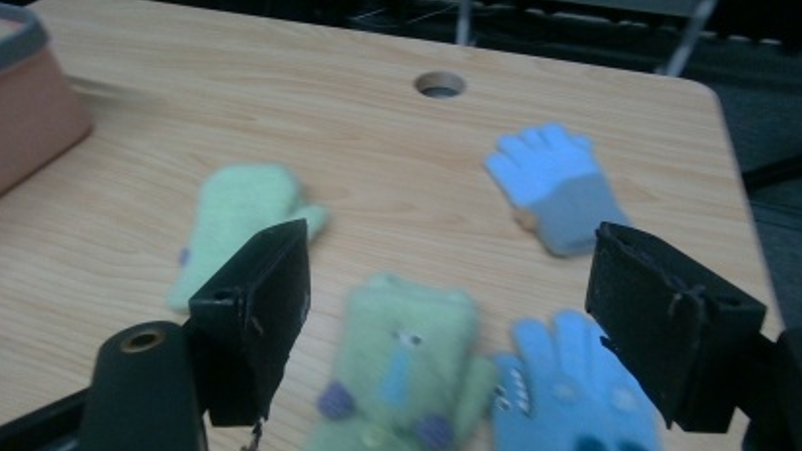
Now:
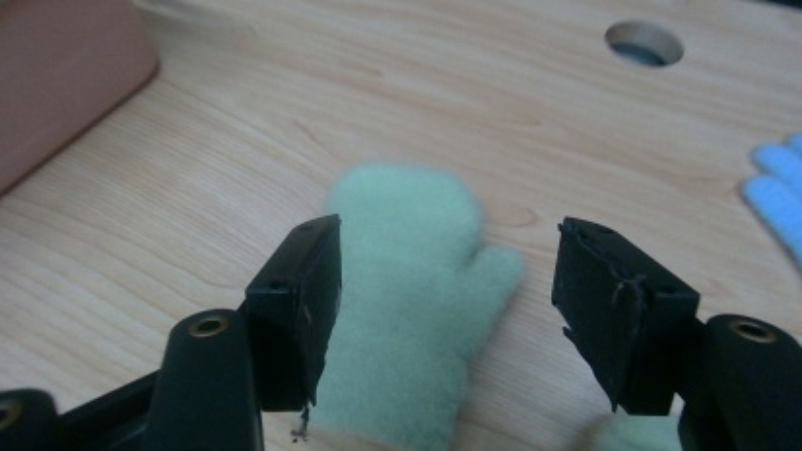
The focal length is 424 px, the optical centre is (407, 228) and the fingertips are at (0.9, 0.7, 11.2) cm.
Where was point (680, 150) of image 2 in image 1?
[451, 145]
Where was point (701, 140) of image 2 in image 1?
[466, 138]
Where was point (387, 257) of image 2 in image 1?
[236, 216]
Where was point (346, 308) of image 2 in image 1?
[208, 247]
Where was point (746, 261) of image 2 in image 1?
[480, 202]
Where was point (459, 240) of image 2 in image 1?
[281, 201]
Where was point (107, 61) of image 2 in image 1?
[52, 123]
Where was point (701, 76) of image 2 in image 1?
[474, 101]
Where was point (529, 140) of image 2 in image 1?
[350, 149]
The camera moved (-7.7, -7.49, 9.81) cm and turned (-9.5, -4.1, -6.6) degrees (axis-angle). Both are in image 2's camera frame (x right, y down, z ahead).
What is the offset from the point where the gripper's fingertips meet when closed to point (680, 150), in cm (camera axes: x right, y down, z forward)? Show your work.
Match in image 1: (451, 145)
Lens distortion: small
Corrected for the turn = (451, 145) rotated by (9.5, 4.1, 6.6) degrees = (499, 75)
Shift in x = 499 - 680 = -181 px
Pixels from centre = 499 - 407 = 92 px
Depth = (focal length · move right - pixels from centre · move ahead) / shift = (424 · (-7.7) - 92 · 9.81) / (-181) = (-3264.8 - 902.52) / (-181) = -4167.32 / (-181) = 23.0 cm
Right of the camera ≈ 15.0 cm
Down from the camera ≈ -4.3 cm
From the fingertips = (right, down, depth) - fingertips = (15.0, -4.3, 23.0) - (0.9, 0.7, 11.2) = (14.1, -5.0, 11.8) cm
Would closing now pinch that exact spot? no
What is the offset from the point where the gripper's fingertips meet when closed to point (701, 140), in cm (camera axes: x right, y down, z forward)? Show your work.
Match in image 1: (466, 138)
Lens distortion: small
Corrected for the turn = (466, 138) rotated by (9.5, 4.1, 6.6) degrees = (516, 69)
Shift in x = 516 - 701 = -185 px
Pixels from centre = 516 - 407 = 109 px
Depth = (focal length · move right - pixels from centre · move ahead) / shift = (424 · (-7.7) - 109 · 9.81) / (-185) = (-3264.8 - 1069.29) / (-185) = -4334.09 / (-185) = 23.4 cm
Right of the camera ≈ 16.5 cm
Down from the camera ≈ -4.9 cm
From the fingertips = (right, down, depth) - fingertips = (16.5, -4.9, 23.4) - (0.9, 0.7, 11.2) = (15.6, -5.6, 12.2) cm
Would closing now pinch that exact spot? no
